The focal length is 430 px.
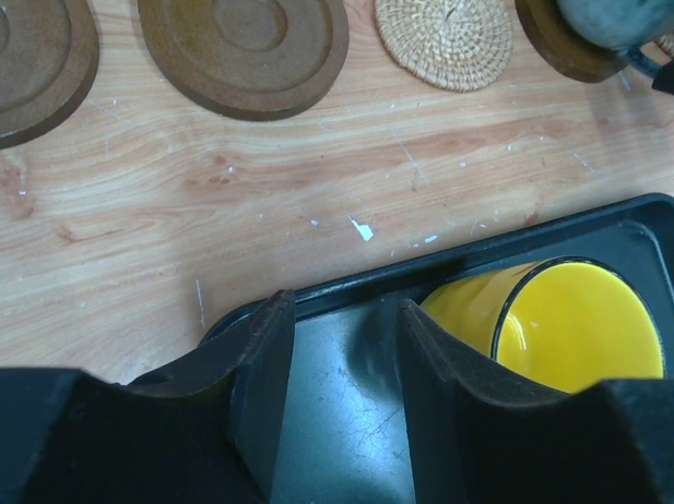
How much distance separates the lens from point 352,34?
25.4 cm

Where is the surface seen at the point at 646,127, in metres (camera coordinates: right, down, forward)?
(0.238, -0.096, 0.319)

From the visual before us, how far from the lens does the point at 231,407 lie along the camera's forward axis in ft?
0.235

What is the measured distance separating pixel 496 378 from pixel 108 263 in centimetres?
18.1

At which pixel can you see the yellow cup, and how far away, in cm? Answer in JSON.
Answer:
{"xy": [580, 325], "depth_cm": 20.7}

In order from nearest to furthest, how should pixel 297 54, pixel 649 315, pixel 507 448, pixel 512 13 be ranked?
pixel 507 448
pixel 649 315
pixel 297 54
pixel 512 13

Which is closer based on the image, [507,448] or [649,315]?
[507,448]

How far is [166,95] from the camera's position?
21.7 cm

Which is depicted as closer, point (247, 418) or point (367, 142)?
point (247, 418)

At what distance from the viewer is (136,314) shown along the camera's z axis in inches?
7.79

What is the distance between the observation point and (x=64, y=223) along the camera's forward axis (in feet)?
0.639

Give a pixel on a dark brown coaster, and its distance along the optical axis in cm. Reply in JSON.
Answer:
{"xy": [558, 47], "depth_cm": 29.0}

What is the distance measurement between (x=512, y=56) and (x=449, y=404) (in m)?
0.290

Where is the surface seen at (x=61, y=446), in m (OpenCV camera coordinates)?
(-0.023, 0.016, 0.035)

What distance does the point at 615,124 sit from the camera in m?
0.310

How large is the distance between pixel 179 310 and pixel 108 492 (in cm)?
17.0

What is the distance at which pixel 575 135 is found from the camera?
0.296 metres

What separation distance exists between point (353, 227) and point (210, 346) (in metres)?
0.150

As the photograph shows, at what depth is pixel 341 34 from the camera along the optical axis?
240 millimetres
